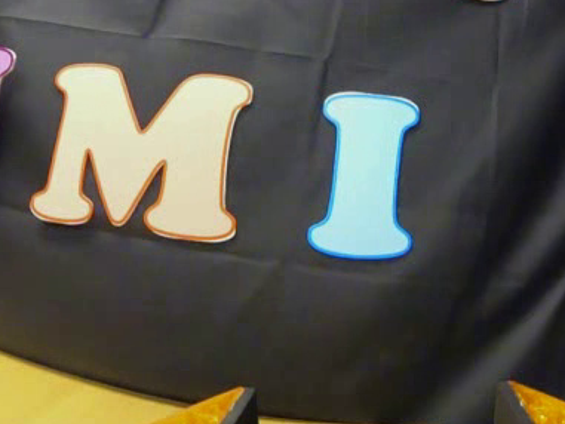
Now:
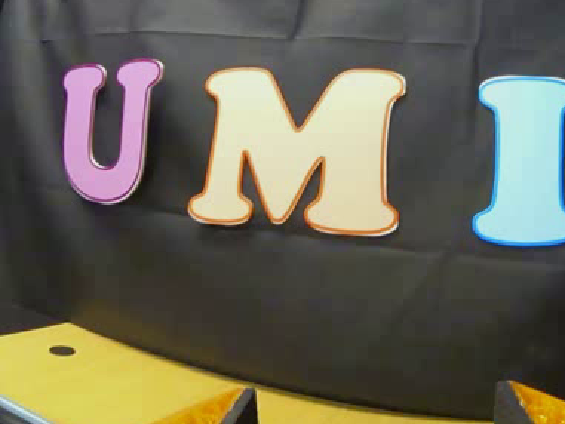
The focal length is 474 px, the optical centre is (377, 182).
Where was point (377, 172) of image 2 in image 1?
[217, 179]
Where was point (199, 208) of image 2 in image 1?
[40, 205]
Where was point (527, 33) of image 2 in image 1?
[378, 51]
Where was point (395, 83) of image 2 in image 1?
[242, 91]
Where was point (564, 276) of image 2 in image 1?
[395, 289]
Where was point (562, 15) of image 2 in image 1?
[416, 36]
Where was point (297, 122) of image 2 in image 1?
[142, 123]
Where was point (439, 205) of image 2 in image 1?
[276, 215]
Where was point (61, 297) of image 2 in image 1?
out of view
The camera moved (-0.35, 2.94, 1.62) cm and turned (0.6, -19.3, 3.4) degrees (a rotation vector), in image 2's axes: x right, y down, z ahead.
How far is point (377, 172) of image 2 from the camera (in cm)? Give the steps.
In image 1: (217, 179)
Lens distortion: too large to triangulate
Estimated depth ~ 75.4 cm
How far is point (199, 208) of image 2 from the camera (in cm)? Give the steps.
In image 1: (40, 205)
Lens distortion: too large to triangulate
Estimated depth ~ 78.3 cm
